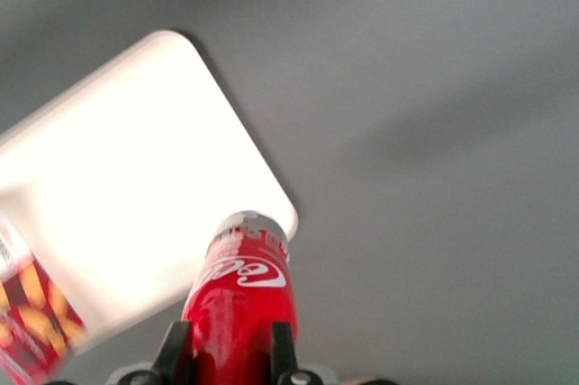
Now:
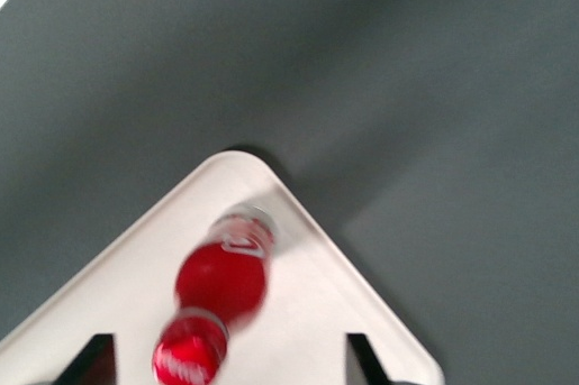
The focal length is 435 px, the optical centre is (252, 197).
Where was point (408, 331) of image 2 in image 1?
[285, 193]
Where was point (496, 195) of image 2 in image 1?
[359, 101]
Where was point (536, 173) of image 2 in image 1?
[389, 89]
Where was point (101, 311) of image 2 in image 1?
[62, 151]
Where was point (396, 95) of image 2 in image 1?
[298, 15]
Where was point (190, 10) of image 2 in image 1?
out of view
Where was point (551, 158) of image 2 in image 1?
[400, 79]
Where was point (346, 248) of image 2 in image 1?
[249, 126]
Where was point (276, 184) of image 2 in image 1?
[202, 70]
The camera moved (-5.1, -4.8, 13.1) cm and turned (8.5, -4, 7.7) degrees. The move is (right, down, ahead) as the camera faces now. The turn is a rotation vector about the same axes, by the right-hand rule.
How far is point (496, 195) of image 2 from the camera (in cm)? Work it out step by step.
In image 1: (359, 101)
Lens distortion: small
Without the rotation = (359, 101) rotated by (-8.5, 4, -7.7) degrees = (379, 150)
Disparity in x = 379 - 496 = -117 px
Pixels from centre = 379 - 252 = 127 px
Depth = (focal length · move right - pixels from centre · move ahead) / disparity = (435 · (-5.1) - 127 · 13.1) / (-117) = (-2218.5 - 1663.7) / (-117) = -3882.2 / (-117) = 33.2 cm
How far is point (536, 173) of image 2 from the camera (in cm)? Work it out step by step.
In image 1: (389, 89)
Lens distortion: small
Without the rotation = (389, 89) rotated by (-8.5, 4, -7.7) degrees = (407, 135)
Disparity in x = 407 - 536 = -129 px
Pixels from centre = 407 - 252 = 155 px
Depth = (focal length · move right - pixels from centre · move ahead) / disparity = (435 · (-5.1) - 155 · 13.1) / (-129) = (-2218.5 - 2030.5) / (-129) = -4249 / (-129) = 32.9 cm
